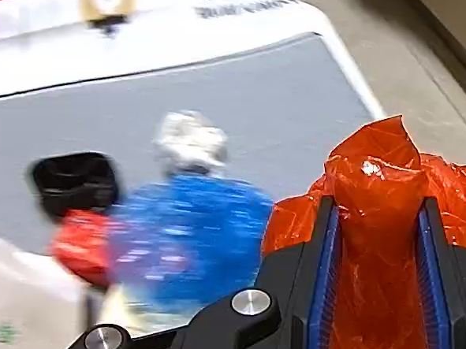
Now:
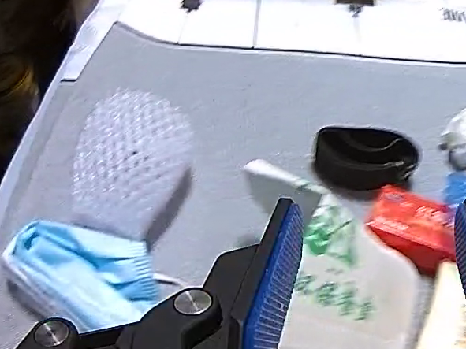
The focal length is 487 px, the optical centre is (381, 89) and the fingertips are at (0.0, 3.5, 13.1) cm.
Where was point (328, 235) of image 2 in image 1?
out of view
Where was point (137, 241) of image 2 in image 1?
out of view
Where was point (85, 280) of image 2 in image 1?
out of view
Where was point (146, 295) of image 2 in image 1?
out of view
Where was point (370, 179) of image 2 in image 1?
[70, 204]
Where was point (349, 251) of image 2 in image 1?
out of view
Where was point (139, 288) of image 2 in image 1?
out of view
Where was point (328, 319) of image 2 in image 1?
out of view
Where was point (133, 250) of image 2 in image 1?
out of view
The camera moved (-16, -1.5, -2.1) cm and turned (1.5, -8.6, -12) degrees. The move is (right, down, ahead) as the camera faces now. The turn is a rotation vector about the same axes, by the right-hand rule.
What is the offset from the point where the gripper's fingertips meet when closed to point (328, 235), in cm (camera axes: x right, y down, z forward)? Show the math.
Match in image 1: out of view, so can't triangulate
Depth by eye ≈ 18.6 cm
Right of the camera ≈ -2.1 cm
Down from the camera ≈ 5.8 cm
From the fingertips = (right, down, depth) - fingertips = (-2.1, 5.8, 18.6) - (0.0, 3.5, 13.1) = (-2.1, 2.3, 5.5) cm
Between the fingers? no
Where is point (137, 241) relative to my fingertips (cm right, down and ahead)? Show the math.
Match in image 1: out of view, so can't triangulate
Depth by eye ≈ 22.5 cm
Right of the camera ≈ -12.9 cm
Down from the camera ≈ 8.0 cm
From the fingertips = (right, down, depth) - fingertips = (-12.9, 8.0, 22.5) - (0.0, 3.5, 13.1) = (-12.9, 4.5, 9.4) cm
Between the fingers? no
